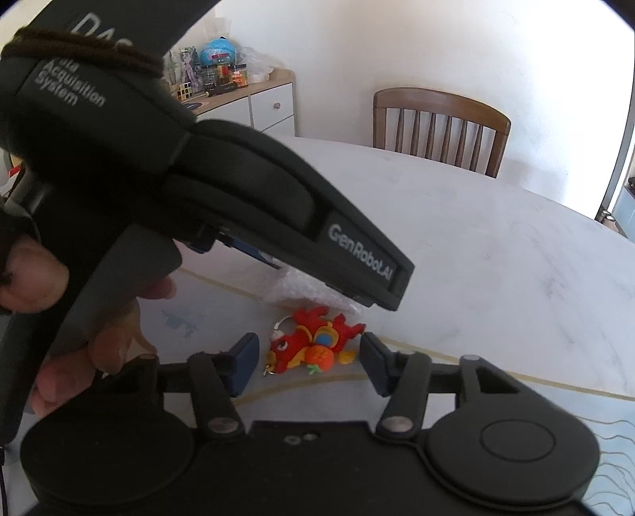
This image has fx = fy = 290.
From this vantage point, how far off is the bag at (301, 289)? 17.4 cm
From this vantage point, how far off is the spot at pixel (507, 135)? 68.8 cm
From this vantage point, how far off is the spot at pixel (349, 184)? 31.4 cm
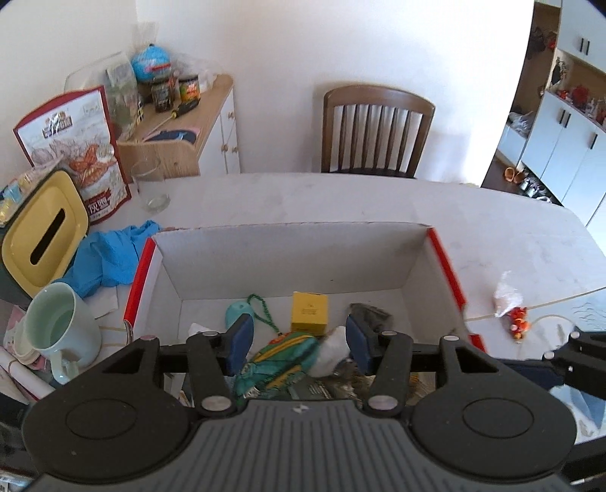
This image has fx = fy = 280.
From this vantage point, how far off is the blue cloth at (110, 257)? 30.8 cm
From this vantage point, how far off is the small wrapped toy at (509, 302)? 30.0 cm
From this vantage point, how far off is the wooden chair at (374, 132)? 103.6 cm
